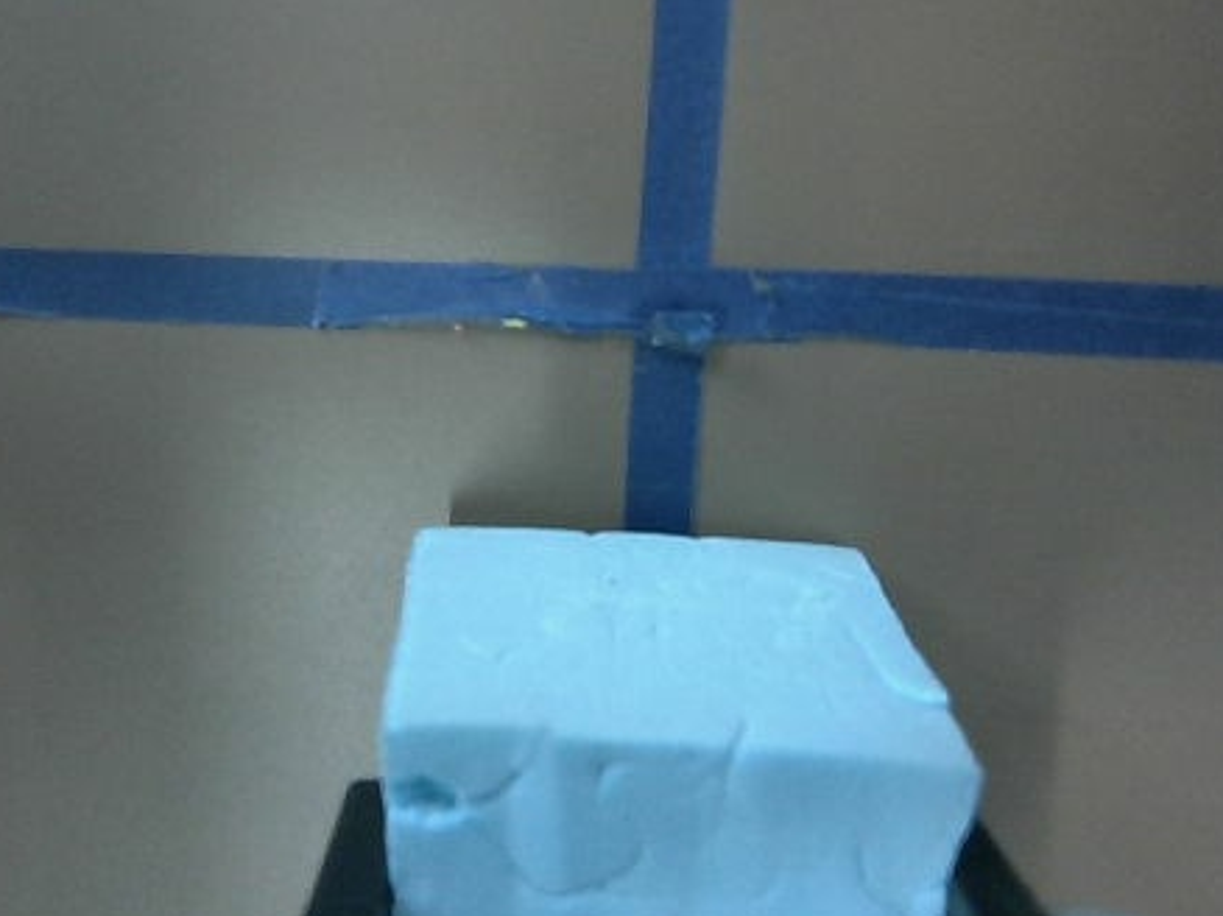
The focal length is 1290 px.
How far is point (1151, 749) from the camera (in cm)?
18.1
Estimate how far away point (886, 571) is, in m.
0.182
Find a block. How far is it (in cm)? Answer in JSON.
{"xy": [685, 772], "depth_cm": 12.7}
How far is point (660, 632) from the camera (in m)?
0.151
